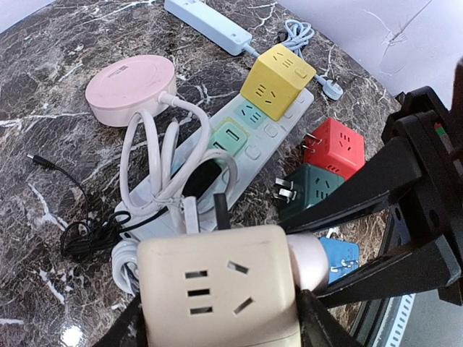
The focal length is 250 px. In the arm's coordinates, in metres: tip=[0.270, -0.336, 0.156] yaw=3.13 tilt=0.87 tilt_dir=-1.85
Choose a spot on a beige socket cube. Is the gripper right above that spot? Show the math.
Beige socket cube: pixel (218, 288)
Where the gripper would land: (231, 305)
Error right in the picture ≈ -0.011 m
Error up in the picture ≈ 0.009 m
Picture right, in the arm's axes = (cos(yaw), sin(yaw)) = (cos(3.13), sin(3.13)) = (-1.000, 0.012)
Picture up, in the arm's axes = (-sin(yaw), cos(yaw)) = (-0.012, -1.000)
Move = error right × picture right + error up × picture up = -0.011 × (-1.000, 0.012) + 0.009 × (-0.012, -1.000) = (0.011, -0.009) m
New position = tip + move = (0.270, -0.336) + (0.011, -0.009) = (0.281, -0.345) m
Distance to move = √(0.011² + (-0.009)²) = 0.014 m
Lined up (within 0.02 m)? 0.014 < 0.02, so yes
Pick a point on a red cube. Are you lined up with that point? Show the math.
Red cube: pixel (336, 151)
Where the gripper would land: (231, 305)
Error right in the picture ≈ 0.158 m
Error up in the picture ≈ 0.142 m
Picture right, in the arm's axes = (cos(yaw), sin(yaw)) = (cos(3.13), sin(3.13)) = (-1.000, 0.012)
Picture up, in the arm's axes = (-sin(yaw), cos(yaw)) = (-0.012, -1.000)
Move = error right × picture right + error up × picture up = 0.158 × (-1.000, 0.012) + 0.142 × (-0.012, -1.000) = (-0.160, -0.140) m
New position = tip + move = (0.270, -0.336) + (-0.160, -0.140) = (0.110, -0.476) m
Distance to move = √((-0.160)² + (-0.140)²) = 0.213 m
Lined up (within 0.02 m)? 0.213 ≥ 0.02, so no
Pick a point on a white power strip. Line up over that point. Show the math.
White power strip: pixel (244, 131)
Where the gripper would land: (231, 305)
Error right in the picture ≈ 0.051 m
Error up in the picture ≈ 0.157 m
Picture right, in the arm's axes = (cos(yaw), sin(yaw)) = (cos(3.13), sin(3.13)) = (-1.000, 0.012)
Picture up, in the arm's axes = (-sin(yaw), cos(yaw)) = (-0.012, -1.000)
Move = error right × picture right + error up × picture up = 0.051 × (-1.000, 0.012) + 0.157 × (-0.012, -1.000) = (-0.053, -0.156) m
New position = tip + move = (0.270, -0.336) + (-0.053, -0.156) = (0.217, -0.492) m
Distance to move = √((-0.053)² + (-0.156)²) = 0.165 m
Lined up to begin with (within 0.02 m)? 0.165 ≥ 0.02, so no
